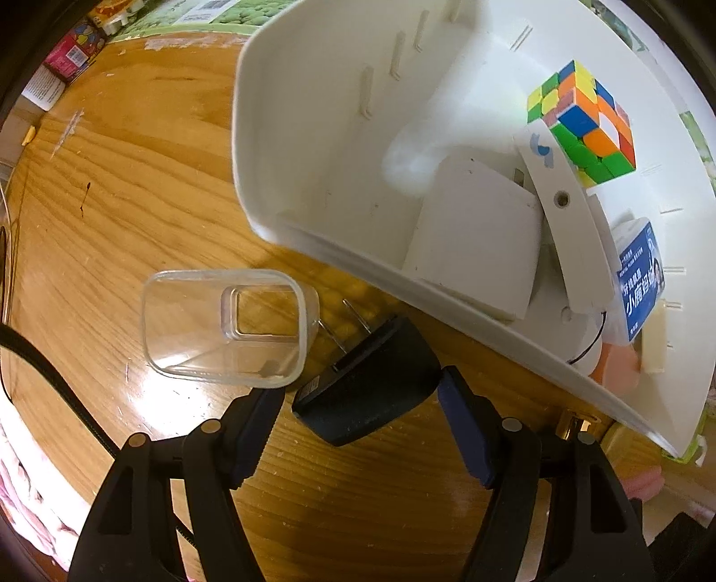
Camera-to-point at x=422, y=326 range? The depth is 0.104 m.
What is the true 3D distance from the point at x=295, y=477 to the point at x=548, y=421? Straight line: 0.133 m.
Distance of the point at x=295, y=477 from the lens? Estimated at 0.103 m.
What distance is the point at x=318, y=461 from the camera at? Roughly 0.104 m from the viewpoint.
